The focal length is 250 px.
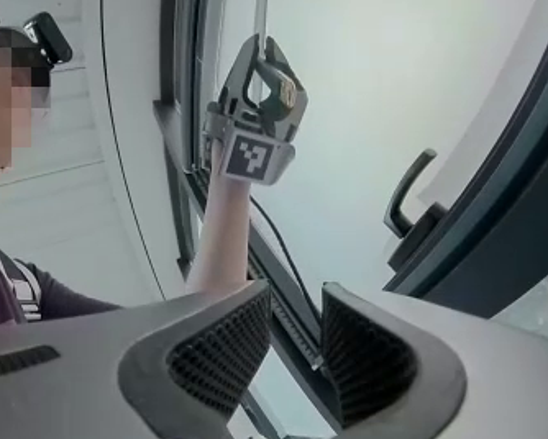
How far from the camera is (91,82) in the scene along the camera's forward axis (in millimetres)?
1086

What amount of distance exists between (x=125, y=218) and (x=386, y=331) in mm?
2217

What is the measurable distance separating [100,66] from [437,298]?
5.327ft

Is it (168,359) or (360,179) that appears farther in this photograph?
(360,179)

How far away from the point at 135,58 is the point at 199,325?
4.911 feet

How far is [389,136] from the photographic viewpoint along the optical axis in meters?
0.314

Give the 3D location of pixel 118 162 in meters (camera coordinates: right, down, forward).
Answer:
(-1.050, -0.337, 1.527)

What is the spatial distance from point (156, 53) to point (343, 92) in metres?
1.246

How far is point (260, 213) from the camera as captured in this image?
72.6 centimetres

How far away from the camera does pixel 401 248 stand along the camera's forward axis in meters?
0.307

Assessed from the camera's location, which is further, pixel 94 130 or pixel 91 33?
pixel 94 130

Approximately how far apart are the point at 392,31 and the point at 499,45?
139 mm

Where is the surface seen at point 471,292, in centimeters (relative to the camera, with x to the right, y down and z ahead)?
(19.6, 8.4, 21.1)

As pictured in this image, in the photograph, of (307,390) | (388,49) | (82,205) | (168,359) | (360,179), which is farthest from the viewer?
(82,205)

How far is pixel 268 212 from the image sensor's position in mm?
698

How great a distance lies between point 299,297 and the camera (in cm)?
63.8

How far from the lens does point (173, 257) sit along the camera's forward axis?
8.180 feet

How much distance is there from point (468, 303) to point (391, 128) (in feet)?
0.791

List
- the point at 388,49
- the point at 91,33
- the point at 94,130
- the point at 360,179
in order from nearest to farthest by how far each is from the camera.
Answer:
the point at 388,49 → the point at 360,179 → the point at 91,33 → the point at 94,130

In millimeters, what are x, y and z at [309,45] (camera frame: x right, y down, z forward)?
(58, -307, 366)

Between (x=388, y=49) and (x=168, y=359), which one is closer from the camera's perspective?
(x=168, y=359)

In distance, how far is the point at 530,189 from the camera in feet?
0.448

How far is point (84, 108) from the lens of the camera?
1.278 m
